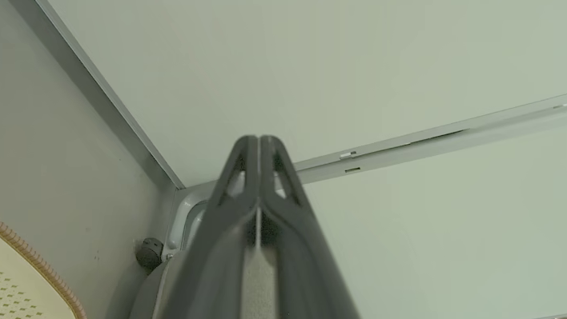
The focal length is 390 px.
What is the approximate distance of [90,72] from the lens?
0.716 meters

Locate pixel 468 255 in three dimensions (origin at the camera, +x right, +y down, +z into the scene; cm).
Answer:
(50.5, 26.1, 115.1)

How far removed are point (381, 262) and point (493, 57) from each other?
650mm

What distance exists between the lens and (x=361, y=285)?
124.6 cm

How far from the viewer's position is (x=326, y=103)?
791 mm

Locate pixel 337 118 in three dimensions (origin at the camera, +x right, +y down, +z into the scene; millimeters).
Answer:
(111, -85, 817)

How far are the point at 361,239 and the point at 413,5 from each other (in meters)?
0.638

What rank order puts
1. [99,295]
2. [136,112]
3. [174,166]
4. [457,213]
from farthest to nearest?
[457,213] > [174,166] > [136,112] > [99,295]

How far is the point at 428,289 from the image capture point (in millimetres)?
1270

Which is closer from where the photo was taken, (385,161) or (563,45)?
(563,45)

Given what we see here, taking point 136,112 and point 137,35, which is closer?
point 137,35

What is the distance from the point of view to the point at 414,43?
0.710 m

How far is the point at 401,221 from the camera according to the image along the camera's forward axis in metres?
1.044

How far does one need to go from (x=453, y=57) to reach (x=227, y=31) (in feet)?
1.355

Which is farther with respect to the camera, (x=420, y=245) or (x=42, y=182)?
(x=420, y=245)

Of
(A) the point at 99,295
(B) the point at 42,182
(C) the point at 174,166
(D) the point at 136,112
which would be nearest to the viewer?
(B) the point at 42,182

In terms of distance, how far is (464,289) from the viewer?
50.30 inches

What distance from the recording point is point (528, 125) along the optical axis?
0.847m

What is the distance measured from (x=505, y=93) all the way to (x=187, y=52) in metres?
0.613

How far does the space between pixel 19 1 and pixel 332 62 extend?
0.594 meters

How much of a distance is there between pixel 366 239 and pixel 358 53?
0.556 meters

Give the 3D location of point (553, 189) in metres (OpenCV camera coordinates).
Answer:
(0.634, 0.069, 0.981)

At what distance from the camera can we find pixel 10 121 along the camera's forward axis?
1.947 feet
